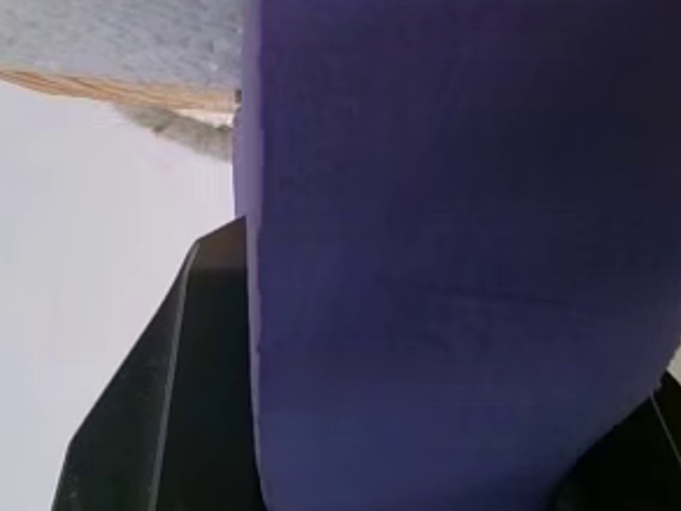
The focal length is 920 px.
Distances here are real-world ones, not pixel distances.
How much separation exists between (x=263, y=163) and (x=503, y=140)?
14mm

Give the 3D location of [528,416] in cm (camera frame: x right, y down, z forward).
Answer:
(1.2, 1.1, 6.3)

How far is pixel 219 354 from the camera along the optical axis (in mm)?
70

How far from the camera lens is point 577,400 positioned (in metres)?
0.06

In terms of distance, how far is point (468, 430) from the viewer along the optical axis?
62 mm

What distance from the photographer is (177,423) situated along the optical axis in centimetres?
6.5

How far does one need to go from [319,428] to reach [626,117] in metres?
0.03

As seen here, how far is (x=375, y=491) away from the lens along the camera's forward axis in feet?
0.21

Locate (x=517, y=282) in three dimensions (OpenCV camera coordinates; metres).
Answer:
(0.011, 0.002, 0.057)

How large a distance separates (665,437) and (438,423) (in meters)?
0.02

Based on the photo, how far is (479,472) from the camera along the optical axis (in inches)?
2.58

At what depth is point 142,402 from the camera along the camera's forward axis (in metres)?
0.07

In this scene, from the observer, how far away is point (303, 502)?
0.212 feet

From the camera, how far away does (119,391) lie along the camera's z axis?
2.71 inches

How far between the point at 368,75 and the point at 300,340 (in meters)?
0.02

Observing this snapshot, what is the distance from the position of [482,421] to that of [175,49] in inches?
1.51

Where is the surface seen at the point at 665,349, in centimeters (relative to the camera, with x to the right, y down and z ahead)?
(2.1, 0.6, 6.2)
